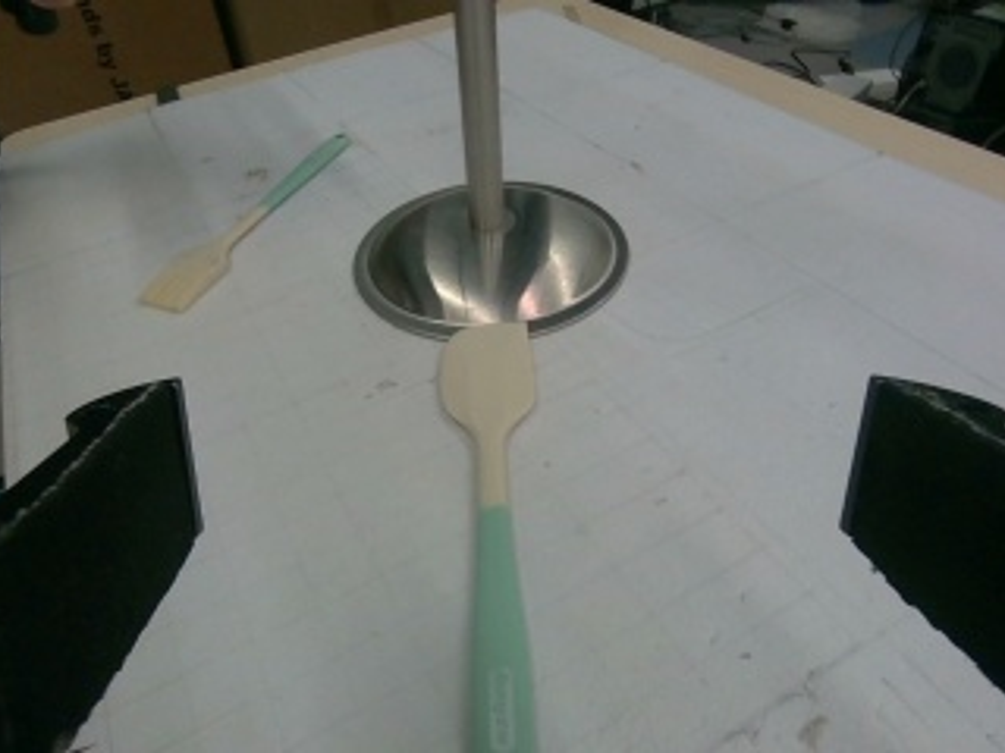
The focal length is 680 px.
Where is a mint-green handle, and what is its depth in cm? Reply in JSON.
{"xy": [497, 672], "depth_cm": 20.3}
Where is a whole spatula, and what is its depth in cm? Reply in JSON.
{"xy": [485, 356], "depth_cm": 30.7}
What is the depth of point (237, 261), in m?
0.391
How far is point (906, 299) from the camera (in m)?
0.311
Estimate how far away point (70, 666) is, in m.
0.060
